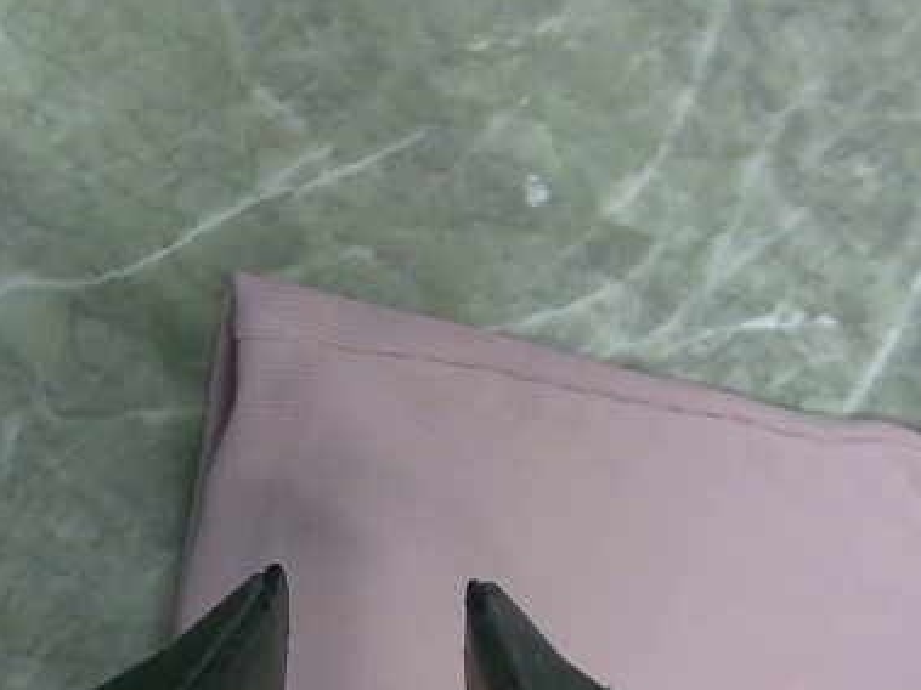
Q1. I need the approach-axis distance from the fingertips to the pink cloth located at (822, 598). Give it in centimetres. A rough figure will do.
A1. 10 centimetres

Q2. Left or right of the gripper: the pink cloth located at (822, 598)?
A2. right

